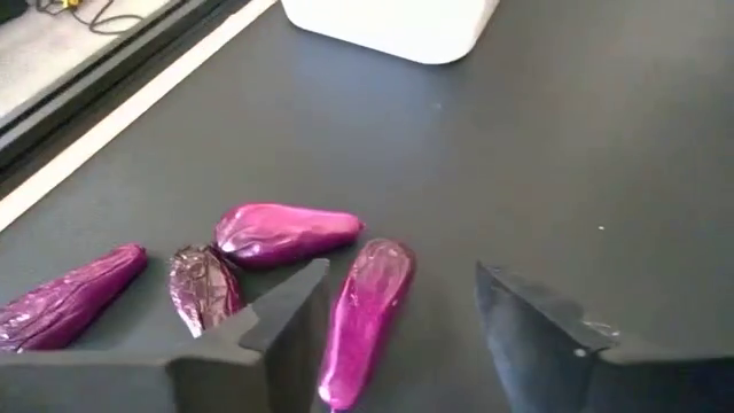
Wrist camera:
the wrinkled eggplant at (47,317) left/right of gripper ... Left.
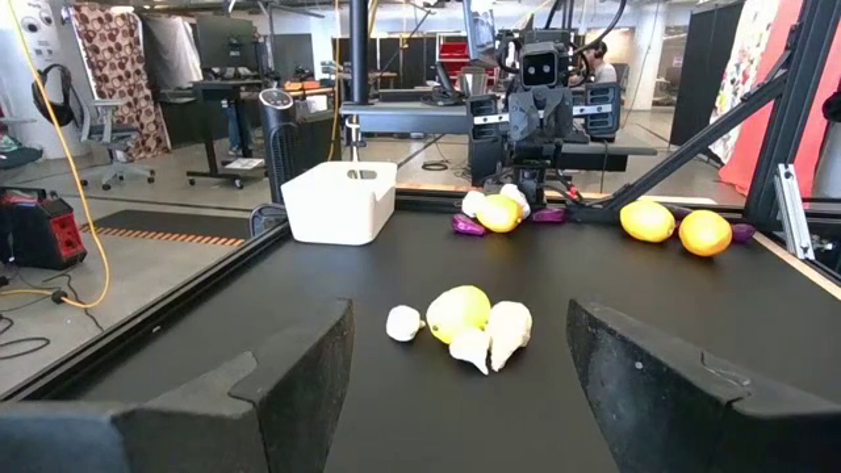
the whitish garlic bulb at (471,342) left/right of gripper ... Right.
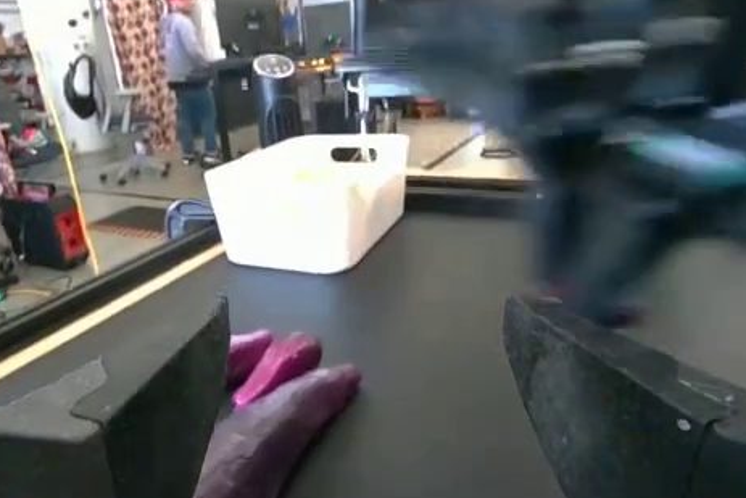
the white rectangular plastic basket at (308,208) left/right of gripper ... Left.
